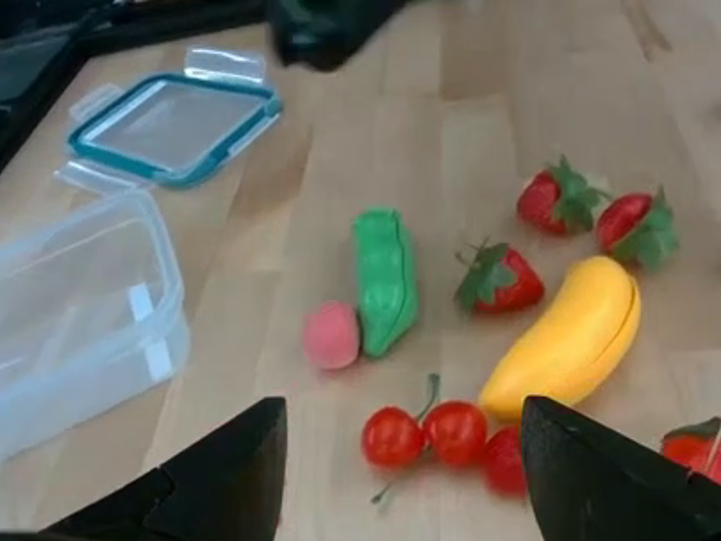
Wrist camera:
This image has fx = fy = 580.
(1) If the photo were flipped horizontally, which side would the yellow banana be on, right or left?
Solution: Left
(2) A crop window is centered on the yellow banana. To re-center it on the green pea pod, which way should it slide, right or left?
Solution: Left
